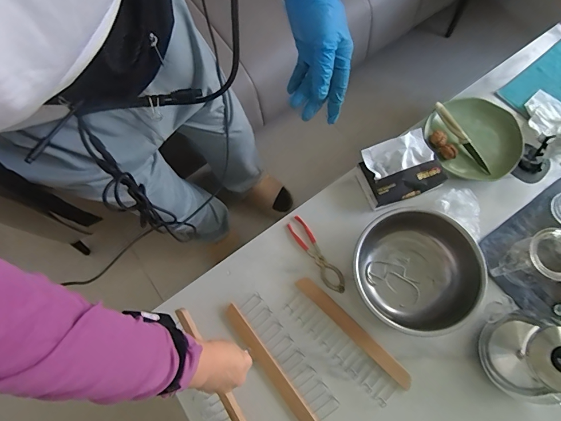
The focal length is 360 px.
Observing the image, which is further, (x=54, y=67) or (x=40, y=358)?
(x=54, y=67)

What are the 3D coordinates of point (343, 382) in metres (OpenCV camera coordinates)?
(0.114, 0.314, 0.657)

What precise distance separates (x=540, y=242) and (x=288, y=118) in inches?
35.77

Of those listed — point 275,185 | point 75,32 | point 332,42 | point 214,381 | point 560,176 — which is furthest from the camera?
point 275,185

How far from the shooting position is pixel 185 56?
0.557m

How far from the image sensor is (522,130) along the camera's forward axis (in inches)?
31.14

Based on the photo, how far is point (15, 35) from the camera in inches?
9.08

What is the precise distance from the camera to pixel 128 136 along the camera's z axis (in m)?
0.559

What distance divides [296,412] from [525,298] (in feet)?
1.569

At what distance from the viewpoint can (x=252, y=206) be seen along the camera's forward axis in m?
1.110

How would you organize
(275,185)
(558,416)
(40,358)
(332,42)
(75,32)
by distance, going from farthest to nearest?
(275,185) > (558,416) > (332,42) > (75,32) > (40,358)

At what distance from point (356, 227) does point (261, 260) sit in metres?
0.207

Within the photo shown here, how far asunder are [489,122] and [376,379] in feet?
1.947

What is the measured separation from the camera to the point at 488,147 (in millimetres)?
768

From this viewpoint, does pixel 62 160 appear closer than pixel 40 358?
No

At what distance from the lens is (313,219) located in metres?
0.754

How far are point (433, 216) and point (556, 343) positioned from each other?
0.269 m

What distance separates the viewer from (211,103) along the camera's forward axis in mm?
604

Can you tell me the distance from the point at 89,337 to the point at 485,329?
634 millimetres

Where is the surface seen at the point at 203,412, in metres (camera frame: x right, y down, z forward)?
(-0.137, 0.359, 0.643)

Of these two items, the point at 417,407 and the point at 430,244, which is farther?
the point at 430,244

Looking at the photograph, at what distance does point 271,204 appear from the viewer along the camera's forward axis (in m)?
1.133

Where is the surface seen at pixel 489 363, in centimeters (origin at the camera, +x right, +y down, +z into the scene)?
(36.6, 26.8, 63.2)
